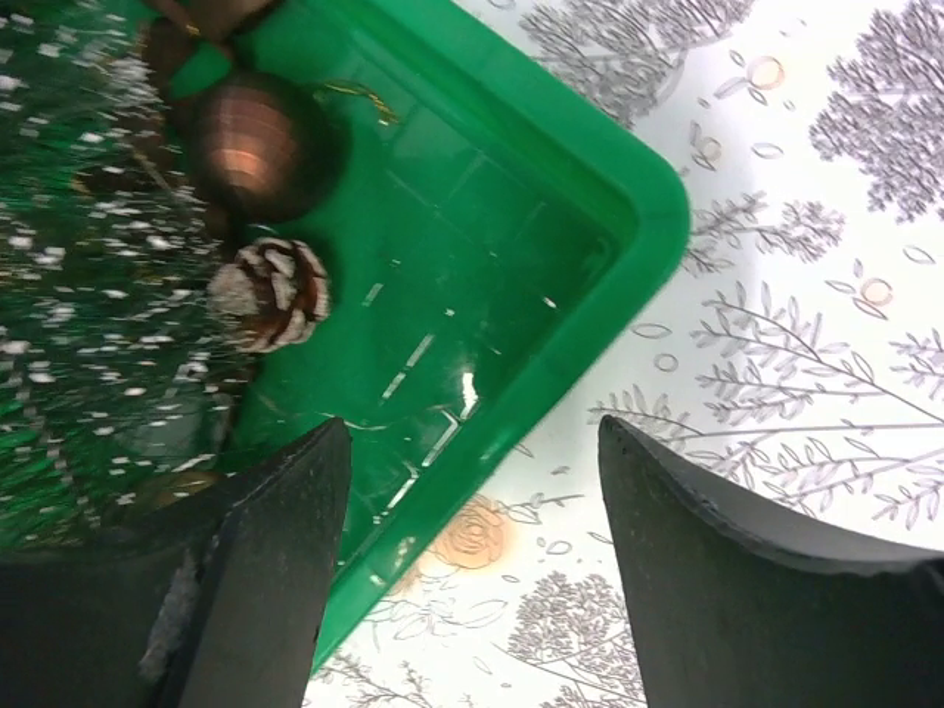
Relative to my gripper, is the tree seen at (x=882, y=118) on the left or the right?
right
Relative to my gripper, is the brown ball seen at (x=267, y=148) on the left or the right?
left
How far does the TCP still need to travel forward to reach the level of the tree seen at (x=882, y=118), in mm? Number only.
74
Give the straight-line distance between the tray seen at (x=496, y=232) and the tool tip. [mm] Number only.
79
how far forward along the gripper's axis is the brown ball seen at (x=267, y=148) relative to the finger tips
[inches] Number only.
3.4
